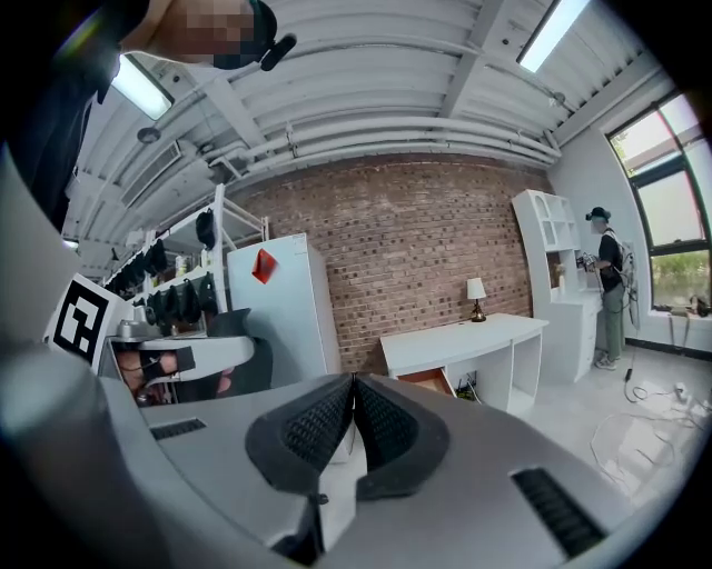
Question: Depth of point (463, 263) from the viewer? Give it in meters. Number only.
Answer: 1.432

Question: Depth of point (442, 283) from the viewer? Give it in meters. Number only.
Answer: 1.433

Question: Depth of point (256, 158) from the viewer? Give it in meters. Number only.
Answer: 1.250

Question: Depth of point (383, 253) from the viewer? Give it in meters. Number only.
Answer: 1.450

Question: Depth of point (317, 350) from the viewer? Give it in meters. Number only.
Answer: 0.830

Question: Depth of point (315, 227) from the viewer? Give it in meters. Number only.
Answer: 1.467

